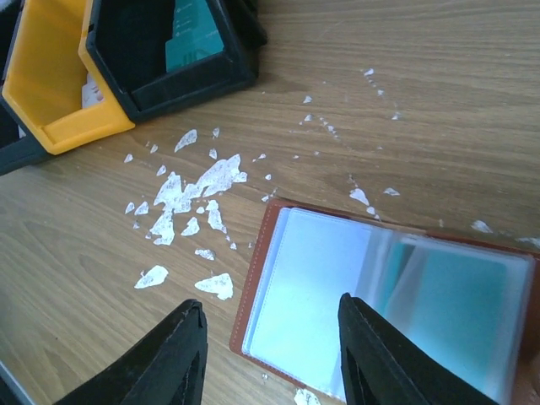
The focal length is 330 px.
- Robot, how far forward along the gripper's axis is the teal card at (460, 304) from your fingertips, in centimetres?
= 4.7
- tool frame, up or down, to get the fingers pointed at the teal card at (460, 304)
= down
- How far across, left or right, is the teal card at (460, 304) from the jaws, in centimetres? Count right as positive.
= +8.9
